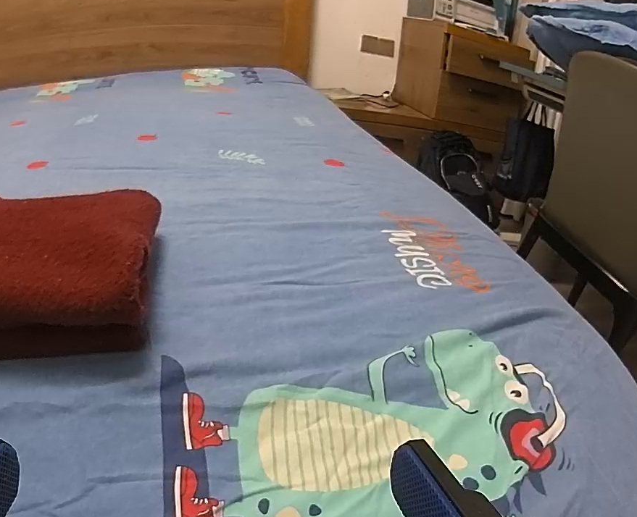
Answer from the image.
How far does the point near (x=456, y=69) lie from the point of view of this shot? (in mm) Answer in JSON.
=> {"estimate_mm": 1648}
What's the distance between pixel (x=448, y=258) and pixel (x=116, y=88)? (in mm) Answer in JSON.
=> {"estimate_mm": 1288}
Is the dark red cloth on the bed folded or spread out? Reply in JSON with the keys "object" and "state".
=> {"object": "dark red cloth", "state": "folded"}
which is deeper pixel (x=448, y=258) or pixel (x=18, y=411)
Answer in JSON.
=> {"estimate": "pixel (x=448, y=258)"}
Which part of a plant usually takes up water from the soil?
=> The roots
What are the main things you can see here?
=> Bed, dark red cloth, chair, drawers, black bags
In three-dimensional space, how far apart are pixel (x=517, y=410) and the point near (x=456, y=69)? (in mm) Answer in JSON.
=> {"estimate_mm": 1618}
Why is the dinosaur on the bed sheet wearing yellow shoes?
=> Its shoes are red, not yellow.
